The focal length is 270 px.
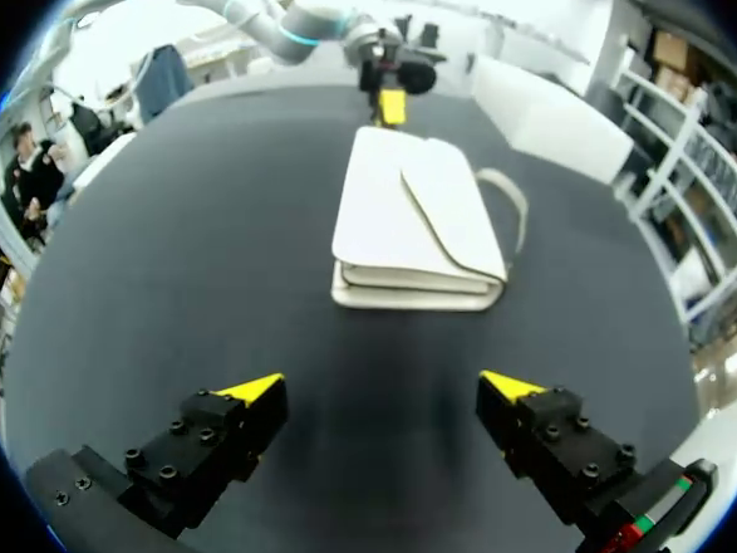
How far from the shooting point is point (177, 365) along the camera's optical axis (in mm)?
173

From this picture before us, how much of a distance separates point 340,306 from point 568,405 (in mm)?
179

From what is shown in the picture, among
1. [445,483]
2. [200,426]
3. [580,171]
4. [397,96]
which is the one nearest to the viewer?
[200,426]

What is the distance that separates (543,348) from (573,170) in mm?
480

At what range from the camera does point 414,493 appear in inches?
5.35

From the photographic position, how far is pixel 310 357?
0.190 meters

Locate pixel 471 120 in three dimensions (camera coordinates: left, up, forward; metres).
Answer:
(-0.226, 0.351, 0.491)

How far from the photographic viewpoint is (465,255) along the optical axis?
0.179m

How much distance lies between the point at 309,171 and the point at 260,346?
229mm

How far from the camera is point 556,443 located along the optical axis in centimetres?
4.8

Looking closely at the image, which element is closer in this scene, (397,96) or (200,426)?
(200,426)

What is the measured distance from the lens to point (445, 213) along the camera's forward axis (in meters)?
0.200

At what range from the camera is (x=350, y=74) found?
2.163 feet

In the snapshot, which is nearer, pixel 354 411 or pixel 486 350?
pixel 354 411

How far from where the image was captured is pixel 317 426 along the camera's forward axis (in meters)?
0.161

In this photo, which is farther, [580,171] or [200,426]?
[580,171]

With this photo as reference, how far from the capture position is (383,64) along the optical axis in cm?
28.5

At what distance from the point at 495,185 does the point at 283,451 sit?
39.8 cm

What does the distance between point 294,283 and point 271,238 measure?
6.1cm

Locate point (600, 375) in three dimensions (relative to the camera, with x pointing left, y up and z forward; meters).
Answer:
(-0.238, -0.102, 0.183)

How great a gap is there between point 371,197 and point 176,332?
0.672ft

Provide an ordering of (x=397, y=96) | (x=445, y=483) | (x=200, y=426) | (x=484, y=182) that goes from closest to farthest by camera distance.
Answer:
1. (x=200, y=426)
2. (x=445, y=483)
3. (x=397, y=96)
4. (x=484, y=182)

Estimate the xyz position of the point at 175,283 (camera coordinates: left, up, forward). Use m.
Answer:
(0.194, -0.006, 0.216)
